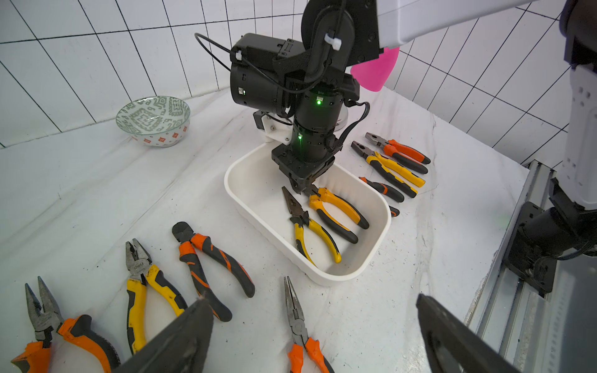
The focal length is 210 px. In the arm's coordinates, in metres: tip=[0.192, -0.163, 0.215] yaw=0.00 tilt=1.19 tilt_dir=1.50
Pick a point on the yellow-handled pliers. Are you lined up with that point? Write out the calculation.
Yellow-handled pliers: pixel (146, 273)
Where the gripper would land, going straight down: (283, 351)
Gap right in the picture ≈ -0.178 m
Gap up in the picture ≈ 0.072 m
Picture right, in the arm's axes = (cos(yaw), sin(yaw)) = (cos(0.00), sin(0.00)) = (1.000, 0.000)
Picture up, in the arm's axes = (-sin(yaw), cos(yaw)) = (0.000, 1.000)
Move = gap right × picture right + gap up × picture up = -0.178 × (1.000, 0.000) + 0.072 × (0.000, 1.000) = (-0.178, 0.072) m
Goal = tip + move = (0.192, -0.163) + (-0.178, 0.072) = (0.014, -0.091) m
Distance to move = √((-0.178)² + 0.072²) = 0.192 m
Lined up (within 0.02 m)? 0.192 ≥ 0.02, so no
